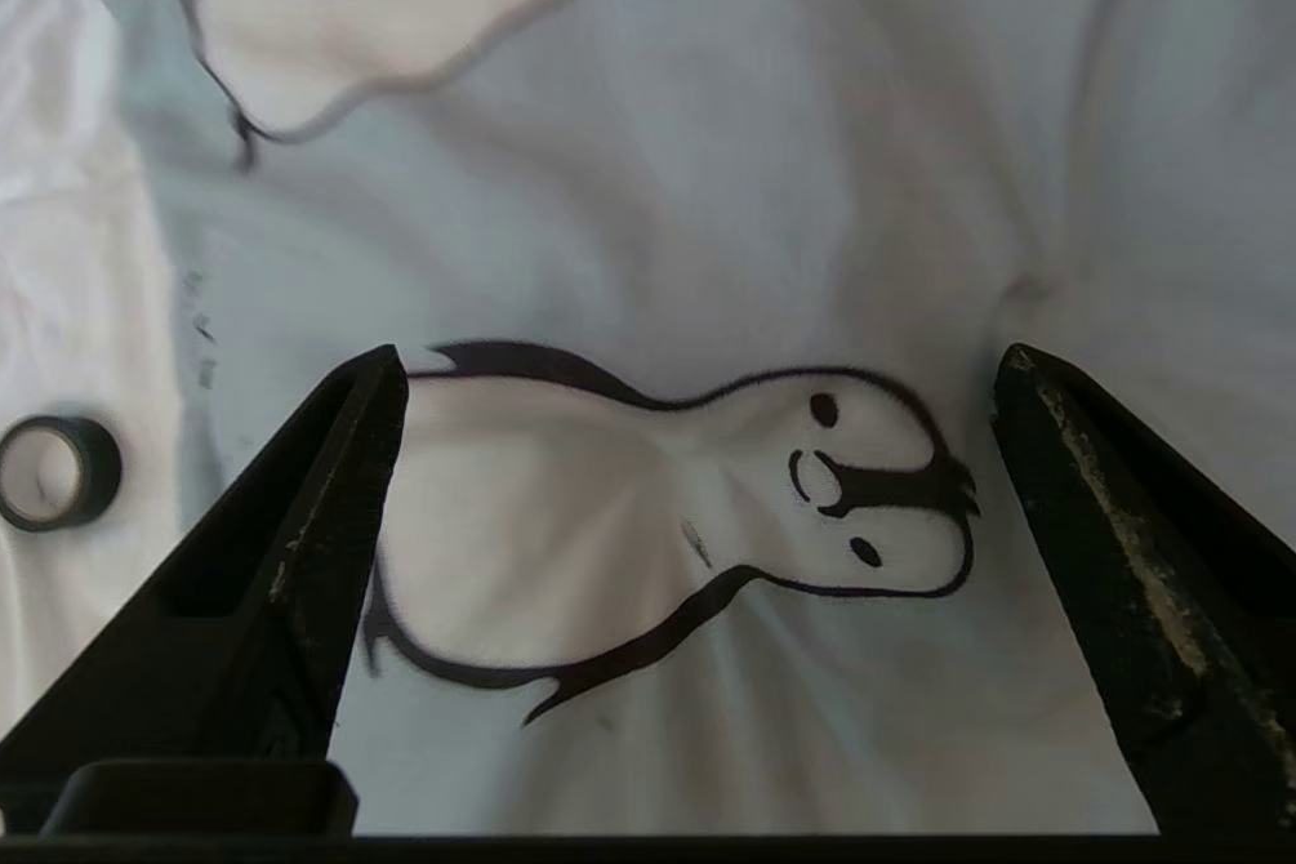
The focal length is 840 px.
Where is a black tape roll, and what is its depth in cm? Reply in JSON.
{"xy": [53, 472], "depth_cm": 40.0}
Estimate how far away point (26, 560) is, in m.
0.399
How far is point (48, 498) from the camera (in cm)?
39.9
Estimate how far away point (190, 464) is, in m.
0.400
